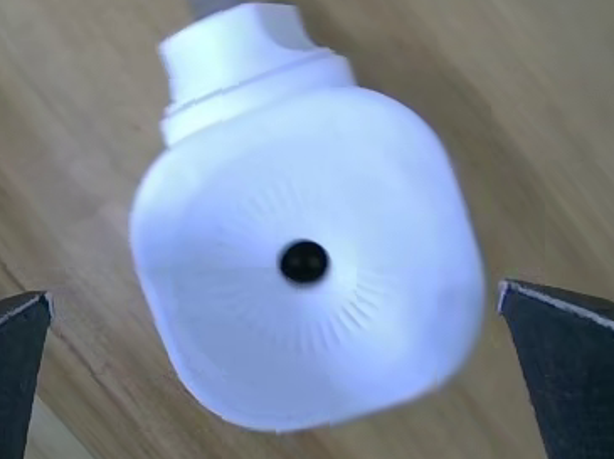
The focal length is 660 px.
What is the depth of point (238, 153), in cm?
10.0
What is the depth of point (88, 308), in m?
0.156
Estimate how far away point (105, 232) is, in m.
0.152
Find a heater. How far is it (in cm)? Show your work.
Pixel: (305, 278)
Edges: (132, 220), (426, 125)
Apparent size = √((426 - 132)² + (220 - 125)²) = 309 px
True size ≈ 4.8 cm
Distance from the camera = focal length × true size / apparent size = 660 × 4.8 / 309 = 10.3 cm
